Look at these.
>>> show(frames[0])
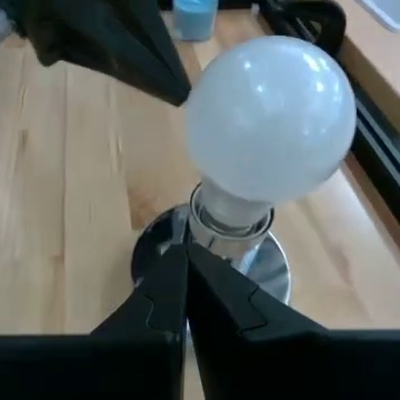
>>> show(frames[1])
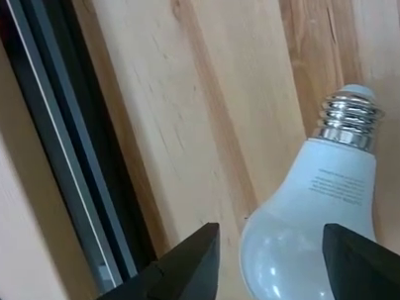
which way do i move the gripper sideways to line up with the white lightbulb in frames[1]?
Right.

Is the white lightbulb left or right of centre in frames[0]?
Right.

